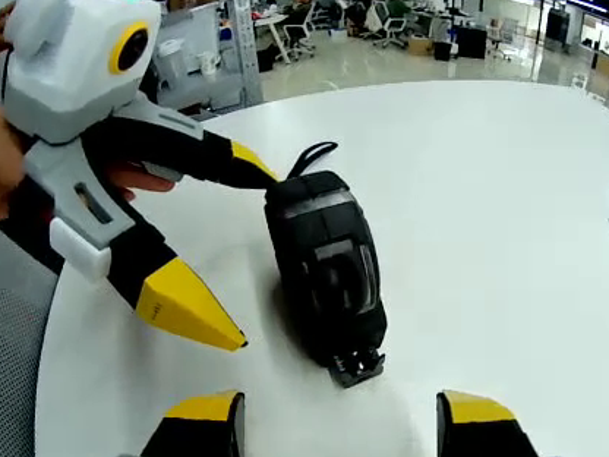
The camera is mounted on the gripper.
Where along the depth axis is the point at column 536, row 413, counting from the camera (centimeters)? Answer in JSON.
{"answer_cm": 11.5}
So which is further, the point at column 395, row 73 or the point at column 147, row 325? Answer in JSON.
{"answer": "point at column 395, row 73"}
How much distance lies between the point at column 249, row 135 and the point at column 395, row 73, point to point (centimeters)? Answer in JSON.
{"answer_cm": 366.8}
Work out how far the point at column 249, row 135 is from the camera's viewpoint. Answer in centimeters. Answer in JSON.
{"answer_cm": 40.8}
How far from the camera would you say the point at column 393, row 239 is (centimeters)? Answer in JSON.
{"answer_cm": 23.1}
Work out how far the point at column 586, row 261 is from the camera's viewpoint. Answer in centimeters. Answer in JSON.
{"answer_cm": 18.3}
how far is it the point at column 393, row 239 to the point at column 586, row 261
Answer in centimeters. Answer in JSON.
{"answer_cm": 17.9}
please estimate depth for the point at column 378, row 240
Answer in centimeters. Answer in JSON.
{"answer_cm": 23.2}
